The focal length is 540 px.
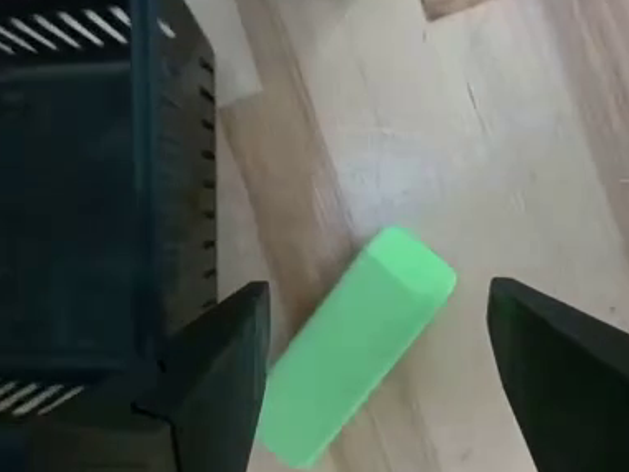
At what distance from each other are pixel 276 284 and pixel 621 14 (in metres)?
0.102

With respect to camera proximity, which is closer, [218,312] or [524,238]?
[218,312]

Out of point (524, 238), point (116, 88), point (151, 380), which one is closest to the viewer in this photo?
point (151, 380)

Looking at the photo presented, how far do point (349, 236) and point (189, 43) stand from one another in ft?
0.187

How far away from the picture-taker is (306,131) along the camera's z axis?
13.5cm

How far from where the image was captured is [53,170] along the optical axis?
0.155 meters

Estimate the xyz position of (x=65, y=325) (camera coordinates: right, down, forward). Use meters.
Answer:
(-0.070, 0.025, 0.157)

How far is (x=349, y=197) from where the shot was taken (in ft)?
0.435

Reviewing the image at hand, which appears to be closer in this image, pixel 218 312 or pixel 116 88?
pixel 218 312

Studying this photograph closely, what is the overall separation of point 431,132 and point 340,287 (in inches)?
1.66

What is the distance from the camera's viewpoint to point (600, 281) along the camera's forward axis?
0.118 metres

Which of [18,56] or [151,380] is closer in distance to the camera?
[151,380]

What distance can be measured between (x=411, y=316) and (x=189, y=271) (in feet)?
0.160

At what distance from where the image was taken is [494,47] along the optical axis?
122 mm

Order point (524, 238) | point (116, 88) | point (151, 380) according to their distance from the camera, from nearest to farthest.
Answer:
point (151, 380)
point (524, 238)
point (116, 88)

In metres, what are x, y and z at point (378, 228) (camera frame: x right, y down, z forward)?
(0.016, -0.002, 0.131)

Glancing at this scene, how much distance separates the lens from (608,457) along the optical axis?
70 mm

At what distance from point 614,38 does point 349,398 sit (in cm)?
10.0

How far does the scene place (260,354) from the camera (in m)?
0.099

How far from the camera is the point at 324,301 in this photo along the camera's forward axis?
12.4 centimetres

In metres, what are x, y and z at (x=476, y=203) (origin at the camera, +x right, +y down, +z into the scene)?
(0.038, -0.008, 0.124)

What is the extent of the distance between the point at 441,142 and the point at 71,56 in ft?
0.329

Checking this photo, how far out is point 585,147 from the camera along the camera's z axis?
0.385 feet
